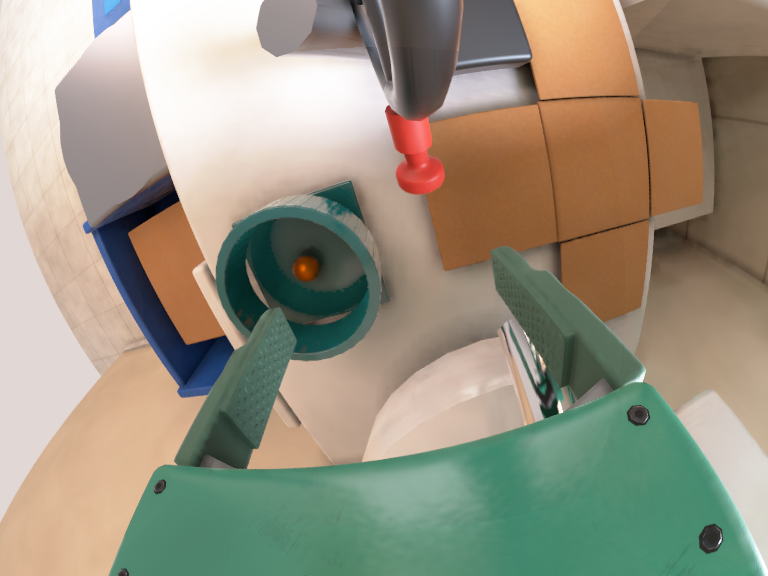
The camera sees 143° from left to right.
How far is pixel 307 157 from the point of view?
289mm

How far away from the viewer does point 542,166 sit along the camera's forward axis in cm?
27.2

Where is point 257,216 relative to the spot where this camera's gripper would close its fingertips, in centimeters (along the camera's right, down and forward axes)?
(-10.7, -6.5, 9.0)

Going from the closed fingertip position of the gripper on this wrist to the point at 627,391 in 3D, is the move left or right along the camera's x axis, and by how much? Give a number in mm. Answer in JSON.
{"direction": "right", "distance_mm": 40}

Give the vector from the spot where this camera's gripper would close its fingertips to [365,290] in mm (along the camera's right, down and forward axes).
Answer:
(-22, -2, 202)

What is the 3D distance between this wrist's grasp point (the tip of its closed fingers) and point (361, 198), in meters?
0.193

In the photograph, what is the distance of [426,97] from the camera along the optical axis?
0.247 feet

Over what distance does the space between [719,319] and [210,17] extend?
3.726 ft

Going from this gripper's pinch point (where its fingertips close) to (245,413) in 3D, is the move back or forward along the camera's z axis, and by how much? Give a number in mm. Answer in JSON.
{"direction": "back", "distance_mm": 52}

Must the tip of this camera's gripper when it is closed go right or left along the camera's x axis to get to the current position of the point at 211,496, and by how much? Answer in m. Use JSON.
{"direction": "left", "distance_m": 0.034}

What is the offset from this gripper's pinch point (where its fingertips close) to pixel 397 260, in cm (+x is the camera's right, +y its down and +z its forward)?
(1.4, -3.6, 19.5)

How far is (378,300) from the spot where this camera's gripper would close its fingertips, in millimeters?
126

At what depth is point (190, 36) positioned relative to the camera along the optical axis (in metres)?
0.214

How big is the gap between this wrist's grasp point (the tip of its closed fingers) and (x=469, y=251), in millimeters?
196

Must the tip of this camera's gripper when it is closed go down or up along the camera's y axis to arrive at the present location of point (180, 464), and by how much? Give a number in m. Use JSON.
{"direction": "down", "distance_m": 0.047}

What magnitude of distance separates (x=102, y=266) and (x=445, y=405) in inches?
76.51

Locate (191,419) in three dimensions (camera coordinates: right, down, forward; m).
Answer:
(-0.583, 0.398, 0.744)

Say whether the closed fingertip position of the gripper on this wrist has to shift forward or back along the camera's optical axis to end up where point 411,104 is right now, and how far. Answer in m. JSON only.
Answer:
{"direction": "back", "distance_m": 0.064}

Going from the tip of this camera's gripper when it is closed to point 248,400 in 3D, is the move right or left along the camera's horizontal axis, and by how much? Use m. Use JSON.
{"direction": "left", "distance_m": 0.051}

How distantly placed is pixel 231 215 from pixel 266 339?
248mm
